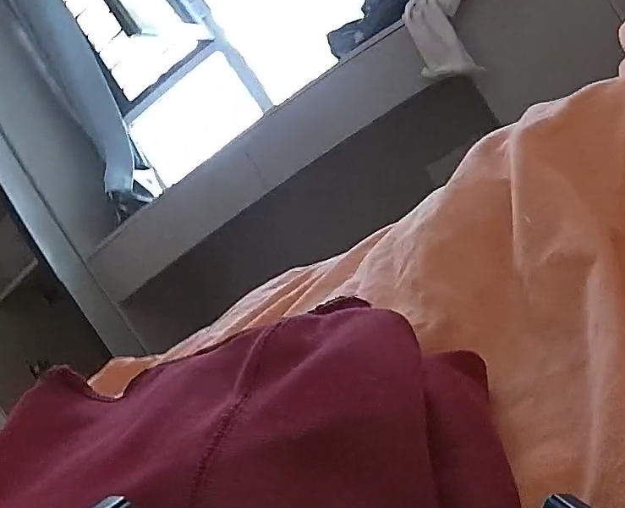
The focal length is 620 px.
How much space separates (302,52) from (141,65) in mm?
634

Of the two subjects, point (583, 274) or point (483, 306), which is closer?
point (583, 274)

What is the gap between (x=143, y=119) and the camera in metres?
2.403

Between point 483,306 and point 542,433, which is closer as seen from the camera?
point 542,433

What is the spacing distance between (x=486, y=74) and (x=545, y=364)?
4.771 feet

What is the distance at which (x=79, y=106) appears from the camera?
85.62 inches

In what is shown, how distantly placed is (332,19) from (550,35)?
3.432 ft

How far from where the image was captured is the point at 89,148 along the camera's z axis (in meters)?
2.213

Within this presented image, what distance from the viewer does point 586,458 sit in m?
0.131

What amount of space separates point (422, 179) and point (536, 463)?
1.994 meters

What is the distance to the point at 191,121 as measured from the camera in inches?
93.69

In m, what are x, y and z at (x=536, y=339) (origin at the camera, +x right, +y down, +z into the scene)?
(0.072, 0.026, 0.190)

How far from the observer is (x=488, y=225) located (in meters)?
0.267

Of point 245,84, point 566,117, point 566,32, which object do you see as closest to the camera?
point 566,117

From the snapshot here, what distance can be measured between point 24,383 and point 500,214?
208.5 centimetres

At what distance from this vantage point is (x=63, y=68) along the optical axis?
85.66 inches

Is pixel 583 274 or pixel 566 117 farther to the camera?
pixel 566 117

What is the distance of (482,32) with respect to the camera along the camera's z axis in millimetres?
1473

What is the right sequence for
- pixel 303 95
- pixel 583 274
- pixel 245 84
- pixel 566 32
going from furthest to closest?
pixel 245 84
pixel 303 95
pixel 566 32
pixel 583 274

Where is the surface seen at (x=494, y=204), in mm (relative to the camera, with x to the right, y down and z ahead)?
(82, -24, 275)

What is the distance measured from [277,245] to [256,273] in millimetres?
135

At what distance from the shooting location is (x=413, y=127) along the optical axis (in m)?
2.051

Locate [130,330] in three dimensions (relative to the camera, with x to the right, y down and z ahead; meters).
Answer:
(-0.561, 0.225, 1.861)
